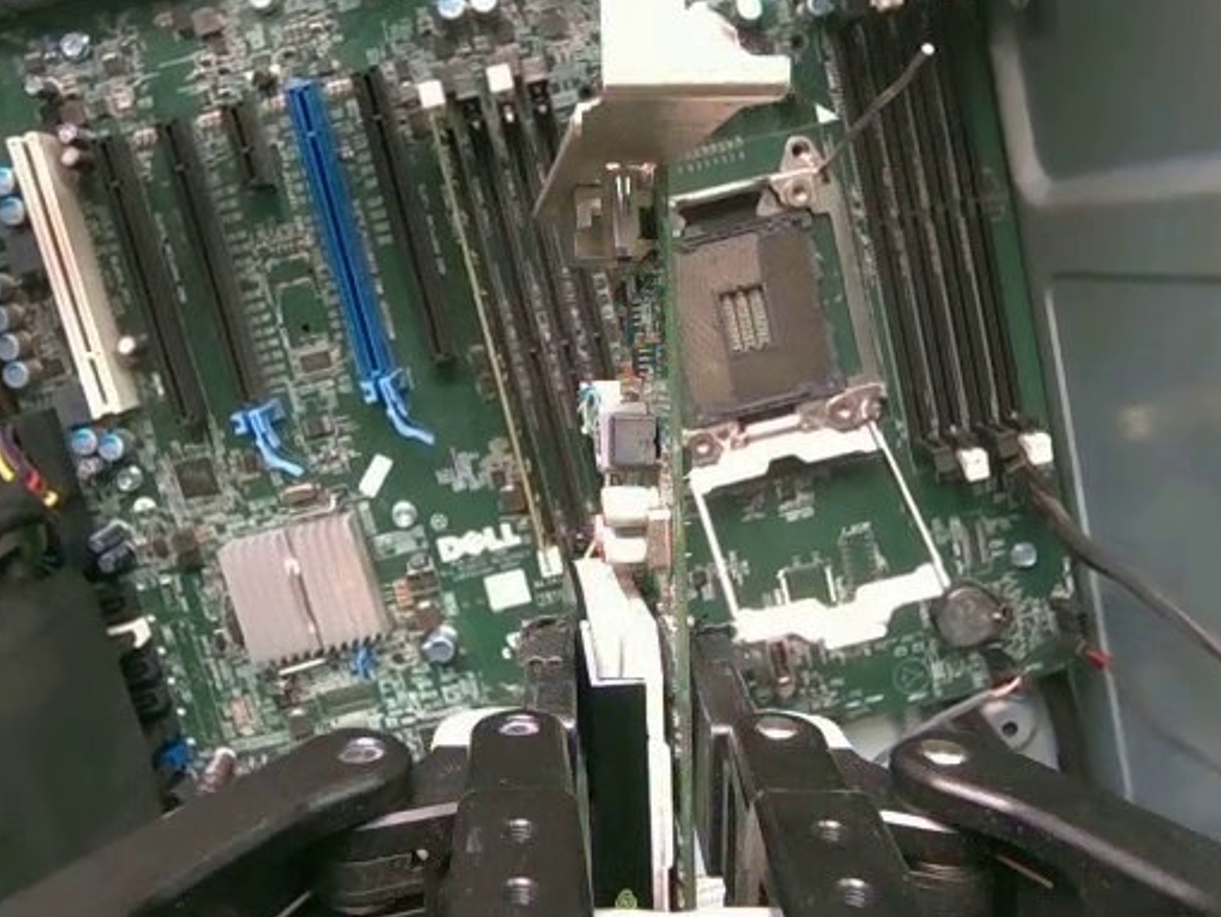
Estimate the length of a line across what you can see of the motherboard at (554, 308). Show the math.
Actual size ≈ 31.4 cm
Edges: (34, 411), (1014, 218)
Size in pixels = √((1014 - 34)² + (411 - 218)²) = 999 px
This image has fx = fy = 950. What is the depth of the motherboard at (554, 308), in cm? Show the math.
Depth = focal length · actual size / size in pixels = 950 · 31.4 / 999 = 29.9 cm
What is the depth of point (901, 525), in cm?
31.1
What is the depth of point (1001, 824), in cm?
9.3
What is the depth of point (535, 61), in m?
0.280
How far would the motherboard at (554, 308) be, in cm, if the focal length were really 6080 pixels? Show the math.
Depth = focal length · actual size / size in pixels = 6080 · 31.4 / 999 = 191.1 cm
